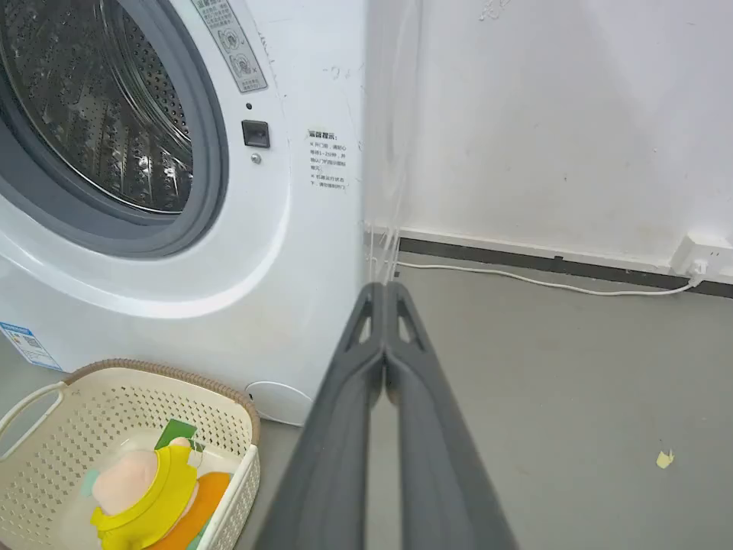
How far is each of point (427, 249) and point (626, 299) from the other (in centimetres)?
48.9

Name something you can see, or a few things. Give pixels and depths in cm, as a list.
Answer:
- basket (102,412): 55.9 cm

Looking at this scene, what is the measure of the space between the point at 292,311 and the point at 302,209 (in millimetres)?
133

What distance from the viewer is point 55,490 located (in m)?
0.50

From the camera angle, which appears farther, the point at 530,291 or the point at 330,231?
the point at 530,291

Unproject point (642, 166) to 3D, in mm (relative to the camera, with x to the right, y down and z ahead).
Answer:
(569, -225, 743)

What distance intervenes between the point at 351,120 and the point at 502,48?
0.56 metres

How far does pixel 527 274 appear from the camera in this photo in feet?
3.03

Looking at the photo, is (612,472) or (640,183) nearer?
(612,472)

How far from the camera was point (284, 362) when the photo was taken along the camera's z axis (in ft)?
1.59

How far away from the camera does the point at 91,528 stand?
1.625 feet

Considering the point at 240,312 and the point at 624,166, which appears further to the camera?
the point at 624,166

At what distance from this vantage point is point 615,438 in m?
0.61

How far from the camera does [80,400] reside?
0.53 metres

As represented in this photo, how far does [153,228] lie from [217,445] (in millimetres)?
339

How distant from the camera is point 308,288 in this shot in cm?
39.1

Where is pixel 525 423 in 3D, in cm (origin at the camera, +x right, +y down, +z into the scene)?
(27.4, 25.6, 63.6)

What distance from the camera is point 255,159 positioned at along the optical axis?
0.33 m
